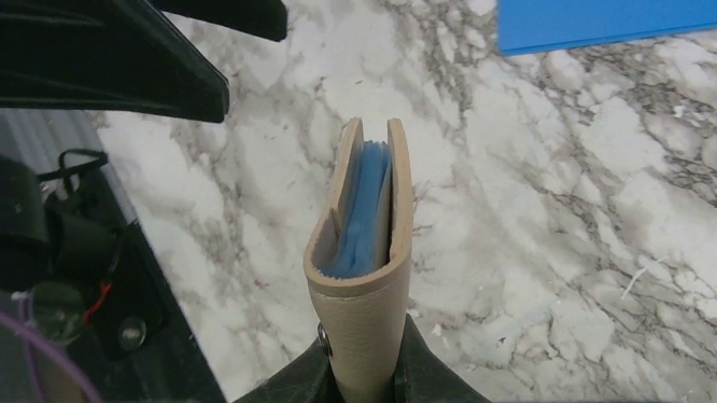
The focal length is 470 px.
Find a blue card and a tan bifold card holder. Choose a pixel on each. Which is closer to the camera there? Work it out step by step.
Blue card: pixel (540, 24), depth ≈ 35.1 cm
Tan bifold card holder: pixel (361, 304), depth ≈ 8.3 cm
Comparison: 8.3 < 35.1
Closer to the camera: tan bifold card holder
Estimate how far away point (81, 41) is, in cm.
12.2
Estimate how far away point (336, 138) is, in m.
0.39
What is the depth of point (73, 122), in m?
0.49
